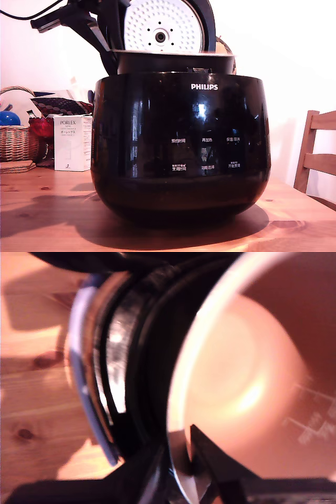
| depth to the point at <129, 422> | 16 cm. |
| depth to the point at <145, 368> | 16 cm. |
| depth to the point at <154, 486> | 9 cm. |
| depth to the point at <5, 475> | 29 cm. |
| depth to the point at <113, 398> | 16 cm. |
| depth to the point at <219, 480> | 8 cm. |
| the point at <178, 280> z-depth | 17 cm. |
